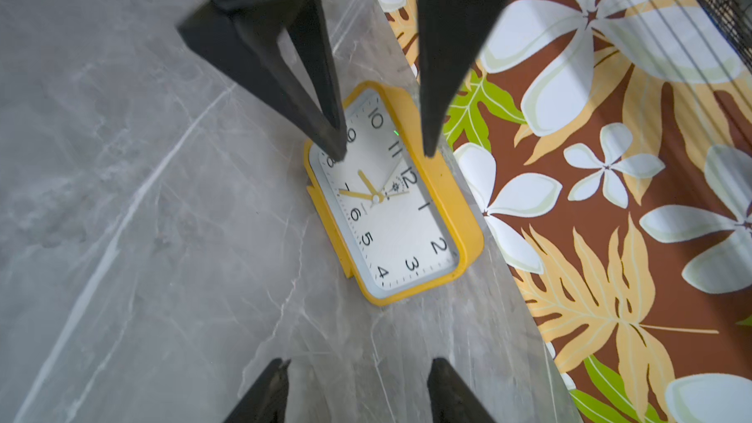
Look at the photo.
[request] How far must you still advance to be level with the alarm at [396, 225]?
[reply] 4.4 inches
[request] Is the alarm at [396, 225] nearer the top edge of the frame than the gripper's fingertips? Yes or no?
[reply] yes
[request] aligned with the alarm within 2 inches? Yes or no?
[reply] yes
